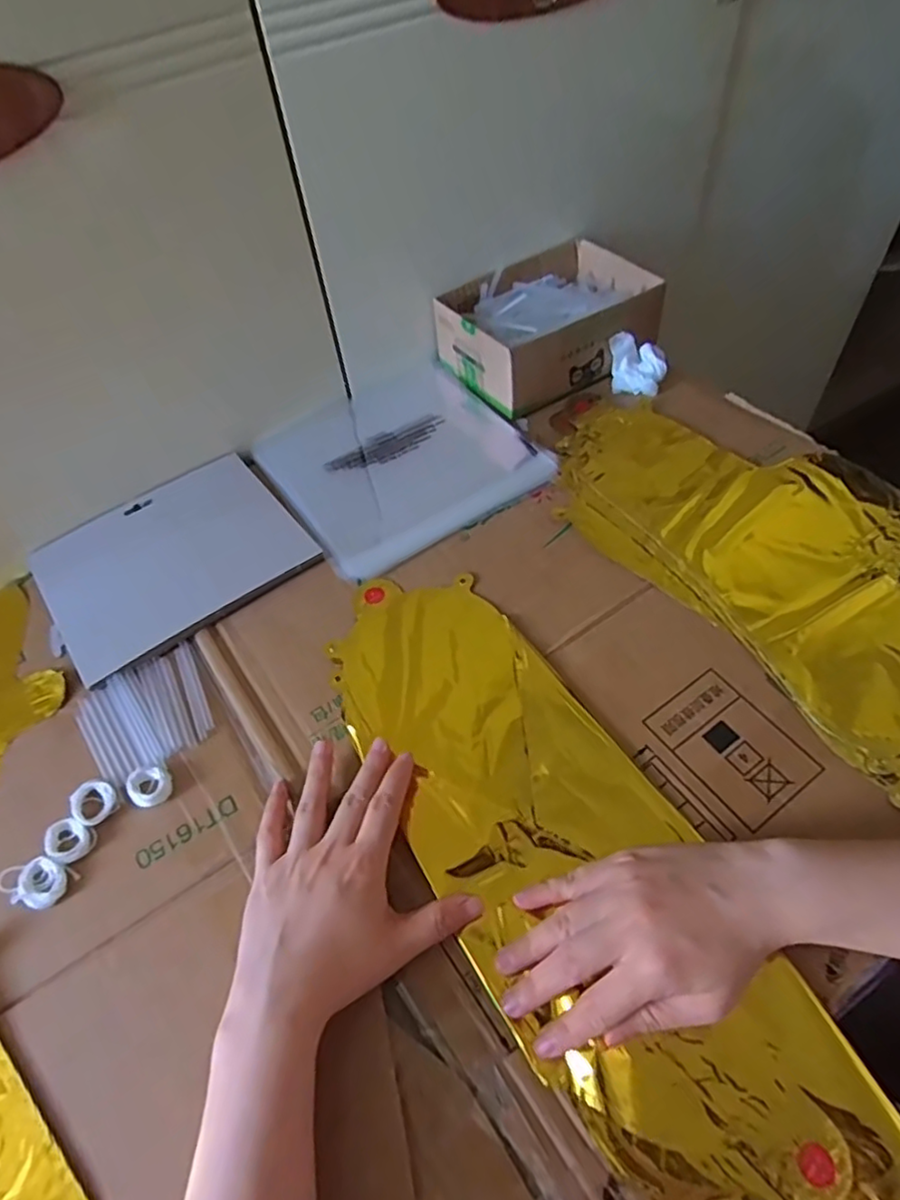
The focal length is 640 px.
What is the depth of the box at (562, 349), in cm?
63.4
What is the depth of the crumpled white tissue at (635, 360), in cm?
60.0
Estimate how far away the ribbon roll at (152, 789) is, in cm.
40.6
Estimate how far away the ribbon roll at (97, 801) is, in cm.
40.0
